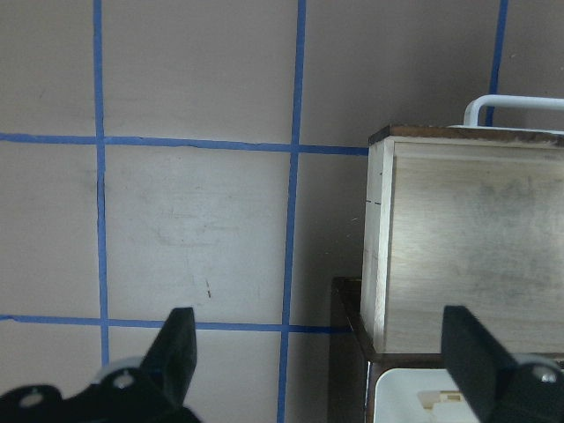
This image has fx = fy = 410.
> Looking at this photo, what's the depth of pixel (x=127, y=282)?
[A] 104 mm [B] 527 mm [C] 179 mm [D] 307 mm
[B]
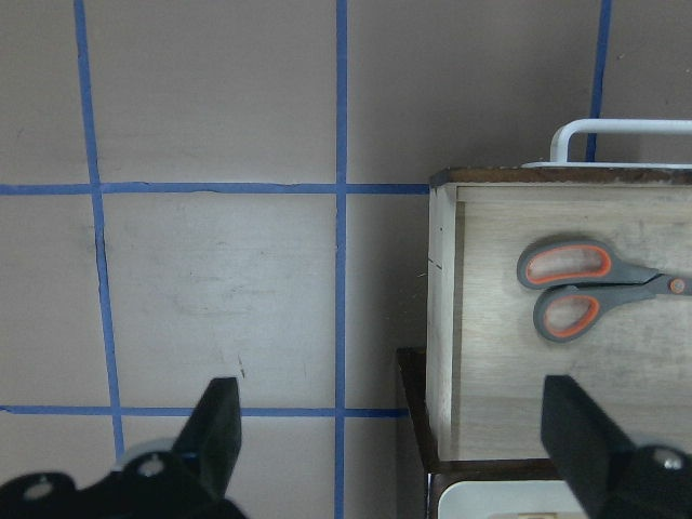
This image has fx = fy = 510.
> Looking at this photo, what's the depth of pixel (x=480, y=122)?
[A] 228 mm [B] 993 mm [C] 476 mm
[C]
